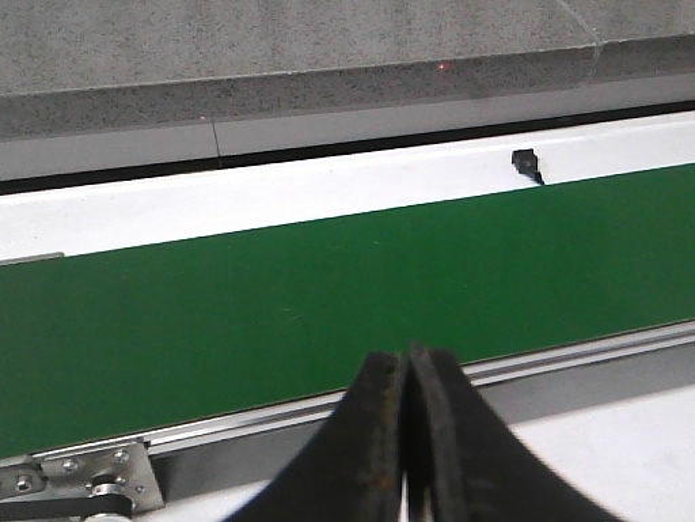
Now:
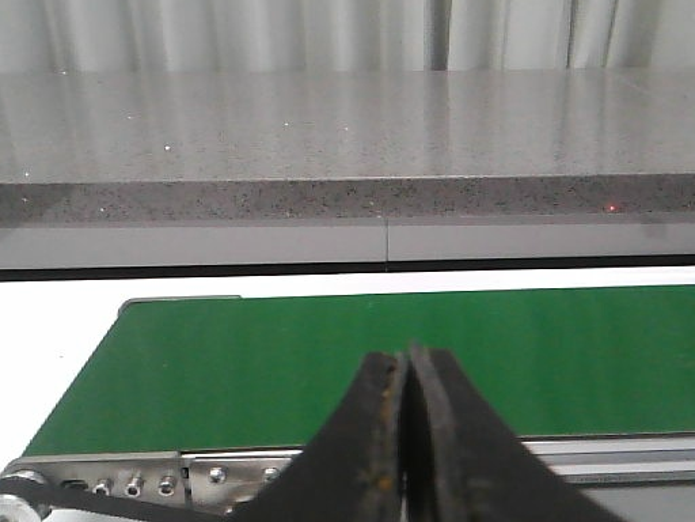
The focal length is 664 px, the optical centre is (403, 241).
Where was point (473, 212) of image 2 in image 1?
[300, 106]
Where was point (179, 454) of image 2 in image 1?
[30, 456]
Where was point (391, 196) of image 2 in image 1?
[213, 97]
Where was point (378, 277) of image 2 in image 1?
[211, 177]
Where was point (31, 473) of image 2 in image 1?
out of view
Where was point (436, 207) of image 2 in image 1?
[262, 104]
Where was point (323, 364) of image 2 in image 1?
[159, 330]
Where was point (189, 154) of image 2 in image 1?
out of view
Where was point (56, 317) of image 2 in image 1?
out of view
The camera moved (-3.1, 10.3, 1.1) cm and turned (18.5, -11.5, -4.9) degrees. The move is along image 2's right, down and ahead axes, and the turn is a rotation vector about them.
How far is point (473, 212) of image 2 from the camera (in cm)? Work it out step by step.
Match in image 1: (300, 106)
Lens distortion: small
With the camera's turn undone = (300, 106) rotated by (-18.5, 11.5, 4.9) degrees = (438, 321)
Shift in y = 321 − 212 = 109 px
Pixels from centre = 321 − 241 = 80 px
Depth = (focal length × move down − pixels from centre × move ahead) / shift = (664 × 10.3 − 80 × 1.1) / 109 = (6839.2 − 88) / 109 = 6751.2 / 109 = 61.9 cm
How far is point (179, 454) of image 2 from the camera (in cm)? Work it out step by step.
Match in image 1: (30, 456)
Lens distortion: small
With the camera's turn undone = (30, 456) rotated by (-18.5, 11.5, 4.9) degrees = (120, 662)
Shift in y = 662 − 454 = 208 px
Pixels from centre = 662 − 241 = 421 px
Depth = (focal length × move down − pixels from centre × move ahead) / shift = (664 × 10.3 − 421 × 1.1) / 208 = (6839.2 − 463.1) / 208 = 6376.1 / 208 = 30.7 cm
